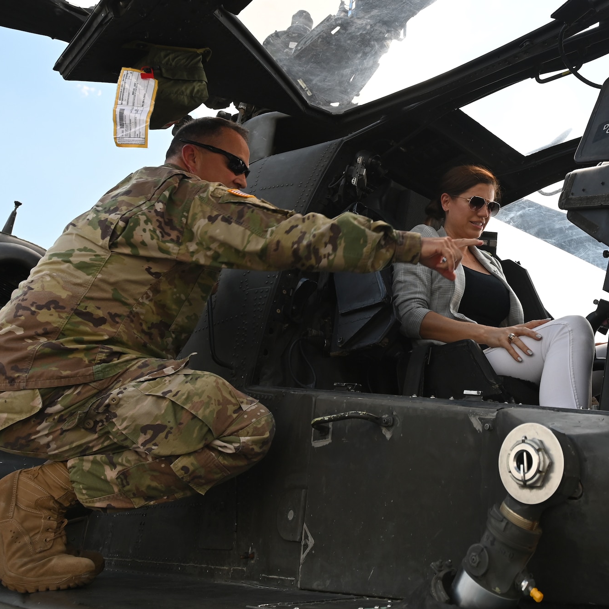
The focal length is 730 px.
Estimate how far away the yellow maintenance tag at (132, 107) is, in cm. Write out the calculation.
Edge pixels: (143, 67), (132, 147)
Actual size ≈ 30.3 cm
Size in pixels = √((143 − 132)² + (147 − 67)²) = 81 px
Depth = focal length × actual size / size in pixels = 730 × 30.3 / 81 = 273.1 cm
